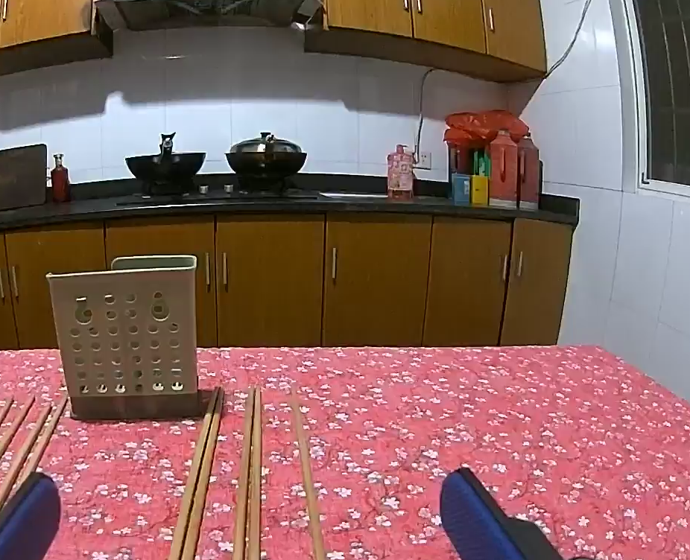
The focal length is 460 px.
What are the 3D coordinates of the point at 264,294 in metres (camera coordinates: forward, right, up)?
(1.611, -0.283, -0.050)

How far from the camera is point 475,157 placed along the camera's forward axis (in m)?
2.217

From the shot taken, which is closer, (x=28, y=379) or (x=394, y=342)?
(x=28, y=379)

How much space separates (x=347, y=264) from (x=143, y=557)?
147.9 cm

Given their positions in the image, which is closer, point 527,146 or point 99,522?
point 99,522

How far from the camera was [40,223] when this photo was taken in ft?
4.326

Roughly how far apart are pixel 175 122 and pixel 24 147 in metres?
0.728

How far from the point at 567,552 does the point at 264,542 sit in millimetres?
216

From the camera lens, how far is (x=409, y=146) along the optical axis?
7.394 ft

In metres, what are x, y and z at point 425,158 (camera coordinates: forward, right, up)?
(2.290, 0.425, 0.628)

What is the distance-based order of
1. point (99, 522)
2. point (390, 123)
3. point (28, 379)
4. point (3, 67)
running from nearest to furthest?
point (99, 522) → point (28, 379) → point (3, 67) → point (390, 123)

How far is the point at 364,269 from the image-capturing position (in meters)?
1.700

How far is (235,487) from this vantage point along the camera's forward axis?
0.308 metres

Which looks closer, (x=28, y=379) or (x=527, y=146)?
(x=28, y=379)

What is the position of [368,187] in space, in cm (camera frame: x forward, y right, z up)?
(222.5, 12.4, 45.5)

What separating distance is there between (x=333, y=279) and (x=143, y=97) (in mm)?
1219

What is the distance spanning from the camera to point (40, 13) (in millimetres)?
1309

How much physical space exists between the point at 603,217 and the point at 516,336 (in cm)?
67.6

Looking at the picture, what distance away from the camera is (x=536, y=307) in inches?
77.67

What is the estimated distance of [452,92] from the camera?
226.9 centimetres

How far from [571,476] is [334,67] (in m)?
2.118

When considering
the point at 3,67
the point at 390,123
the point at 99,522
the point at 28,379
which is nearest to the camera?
the point at 99,522

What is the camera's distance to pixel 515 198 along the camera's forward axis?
205.7cm
